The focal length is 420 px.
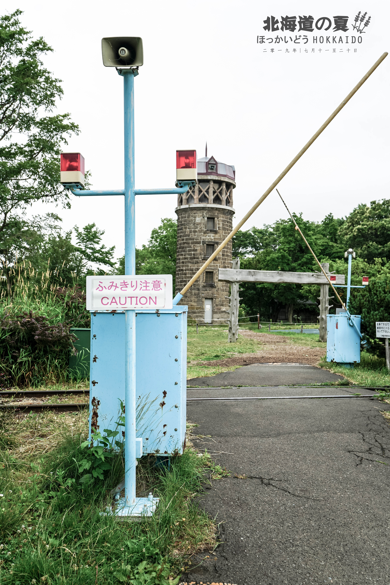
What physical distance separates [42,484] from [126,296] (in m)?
1.42

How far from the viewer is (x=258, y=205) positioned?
347 centimetres

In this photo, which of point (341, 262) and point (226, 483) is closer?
point (226, 483)

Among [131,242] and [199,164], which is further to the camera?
[199,164]

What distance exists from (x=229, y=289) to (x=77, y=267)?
16039 mm

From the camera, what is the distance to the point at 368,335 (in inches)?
359

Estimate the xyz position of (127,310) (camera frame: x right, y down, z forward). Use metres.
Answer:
(-0.43, 0.12, 2.68)

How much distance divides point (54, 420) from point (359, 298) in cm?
729

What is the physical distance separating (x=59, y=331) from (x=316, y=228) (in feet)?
141

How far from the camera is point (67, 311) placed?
8.19 m

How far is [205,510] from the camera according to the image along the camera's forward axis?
9.05ft

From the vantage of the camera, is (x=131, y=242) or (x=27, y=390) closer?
(x=131, y=242)

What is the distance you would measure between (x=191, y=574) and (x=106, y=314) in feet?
5.68

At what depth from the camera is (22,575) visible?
198cm

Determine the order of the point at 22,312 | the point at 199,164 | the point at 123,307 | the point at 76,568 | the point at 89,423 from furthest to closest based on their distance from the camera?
the point at 199,164 → the point at 22,312 → the point at 89,423 → the point at 123,307 → the point at 76,568

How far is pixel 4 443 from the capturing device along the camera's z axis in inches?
147

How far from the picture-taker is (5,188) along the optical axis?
752 inches

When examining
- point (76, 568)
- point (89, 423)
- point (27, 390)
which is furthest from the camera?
point (27, 390)

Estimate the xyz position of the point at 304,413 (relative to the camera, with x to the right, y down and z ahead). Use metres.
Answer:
(1.37, 1.51, 5.22)

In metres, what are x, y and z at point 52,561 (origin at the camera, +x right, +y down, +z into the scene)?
(-0.68, 1.30, 2.01)

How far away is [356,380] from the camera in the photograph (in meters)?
7.63

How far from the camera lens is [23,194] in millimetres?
20766

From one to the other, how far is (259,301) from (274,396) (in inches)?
1506
